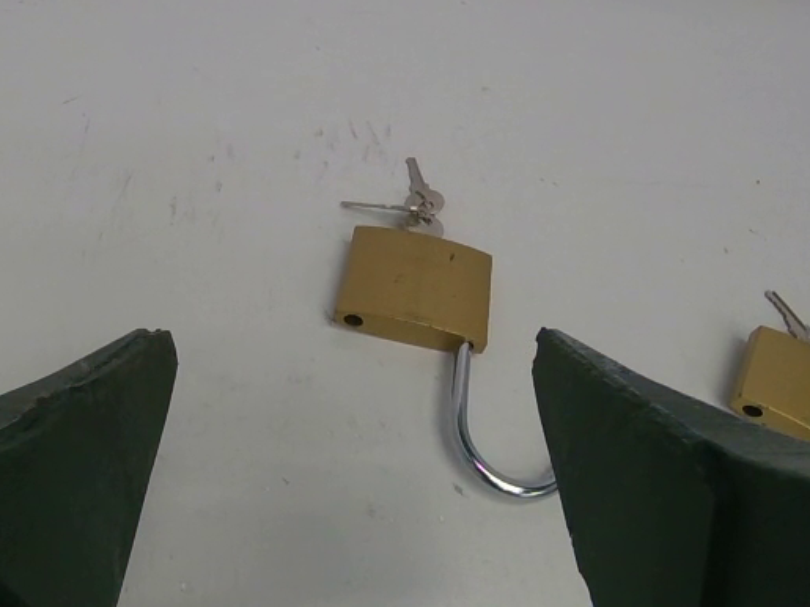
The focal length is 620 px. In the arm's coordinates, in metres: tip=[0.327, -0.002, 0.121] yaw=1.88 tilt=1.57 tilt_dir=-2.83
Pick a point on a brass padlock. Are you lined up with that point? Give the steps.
Brass padlock: pixel (795, 381)
Going straight down, the gripper lands at: (319, 495)
Gap right in the picture ≈ 0.203 m
Gap up in the picture ≈ 0.053 m
Picture right, in the arm's axes = (cos(yaw), sin(yaw)) = (cos(1.88), sin(1.88)) = (-0.304, 0.953)
Picture up, in the arm's axes = (-sin(yaw), cos(yaw)) = (-0.953, -0.304)
Move = gap right · picture right + gap up · picture up = 0.203 · (-0.304, 0.953) + 0.053 · (-0.953, -0.304) = (-0.112, 0.177) m
Goal = tip + move = (0.327, -0.002) + (-0.112, 0.177) = (0.215, 0.175) m
Length of the move = √((-0.112)² + 0.177²) = 0.209 m
Lined up (within 0.02 m)? 0.209 ≥ 0.02, so no
